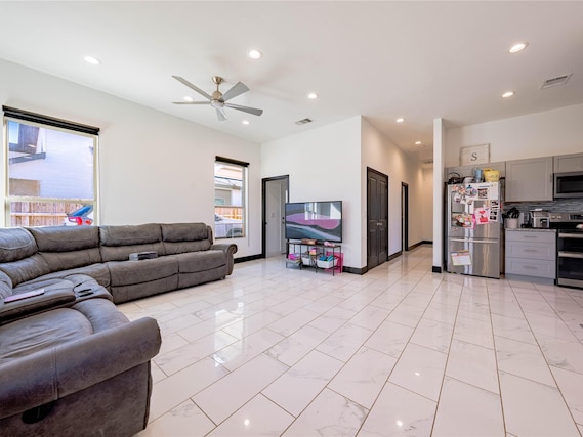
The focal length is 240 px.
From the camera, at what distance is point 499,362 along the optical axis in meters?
1.74

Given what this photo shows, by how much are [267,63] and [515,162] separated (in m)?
4.45

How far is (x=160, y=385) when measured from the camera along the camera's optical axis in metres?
1.64

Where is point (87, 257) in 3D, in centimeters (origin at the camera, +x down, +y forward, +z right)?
(52, 334, -271)

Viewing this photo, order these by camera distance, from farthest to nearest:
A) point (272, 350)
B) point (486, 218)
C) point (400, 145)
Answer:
point (400, 145) → point (486, 218) → point (272, 350)

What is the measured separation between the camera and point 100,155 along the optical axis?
388cm

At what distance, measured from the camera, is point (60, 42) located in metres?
2.75

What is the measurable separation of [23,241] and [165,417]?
283 centimetres

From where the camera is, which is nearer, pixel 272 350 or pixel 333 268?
pixel 272 350

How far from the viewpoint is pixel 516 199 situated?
3983 millimetres

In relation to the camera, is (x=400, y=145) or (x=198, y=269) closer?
(x=198, y=269)

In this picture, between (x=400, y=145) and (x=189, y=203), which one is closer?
(x=189, y=203)

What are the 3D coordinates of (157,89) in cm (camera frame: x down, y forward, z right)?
(-193, 368, -199)

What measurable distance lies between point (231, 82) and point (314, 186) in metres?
2.50

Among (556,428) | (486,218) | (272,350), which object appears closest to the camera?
(556,428)

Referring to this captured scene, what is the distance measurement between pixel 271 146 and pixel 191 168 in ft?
6.59

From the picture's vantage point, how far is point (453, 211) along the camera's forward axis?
422 centimetres

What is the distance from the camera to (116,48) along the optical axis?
2792 millimetres

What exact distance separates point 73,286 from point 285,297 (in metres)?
2.24

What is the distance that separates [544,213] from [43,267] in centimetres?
715

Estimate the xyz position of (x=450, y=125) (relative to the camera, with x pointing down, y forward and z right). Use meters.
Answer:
(-1.90, 4.69, 3.25)

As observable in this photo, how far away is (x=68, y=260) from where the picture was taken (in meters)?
3.17

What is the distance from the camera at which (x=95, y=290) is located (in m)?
2.27
